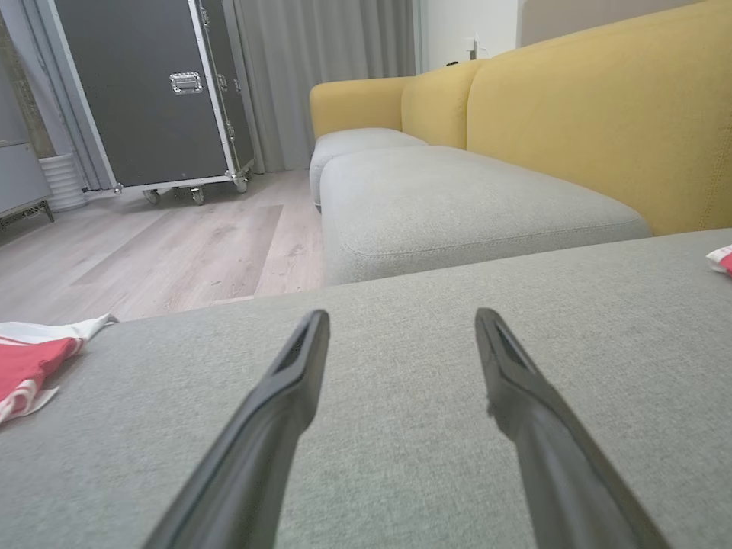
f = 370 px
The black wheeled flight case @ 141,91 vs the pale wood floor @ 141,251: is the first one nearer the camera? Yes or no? No.
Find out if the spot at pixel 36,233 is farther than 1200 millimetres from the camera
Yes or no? Yes.
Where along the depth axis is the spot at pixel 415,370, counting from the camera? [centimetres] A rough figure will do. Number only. 23
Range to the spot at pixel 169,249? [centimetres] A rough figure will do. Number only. 175
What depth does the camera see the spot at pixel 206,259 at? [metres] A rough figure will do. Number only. 1.60
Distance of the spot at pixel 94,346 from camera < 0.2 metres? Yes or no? No.
